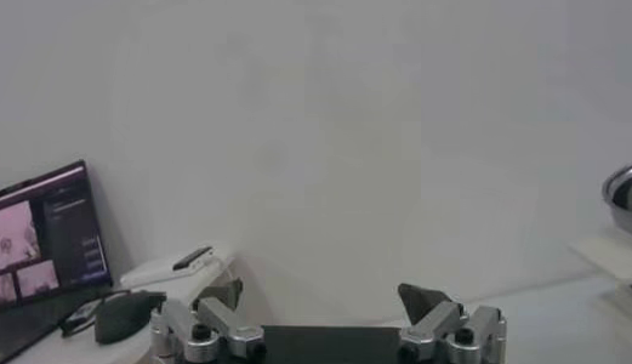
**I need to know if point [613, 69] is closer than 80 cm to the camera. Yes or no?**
Yes

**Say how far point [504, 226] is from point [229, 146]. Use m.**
0.488 m

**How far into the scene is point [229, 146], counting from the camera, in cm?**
72.4 cm

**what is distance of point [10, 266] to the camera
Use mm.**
814 mm

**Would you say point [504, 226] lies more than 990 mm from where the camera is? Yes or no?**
No

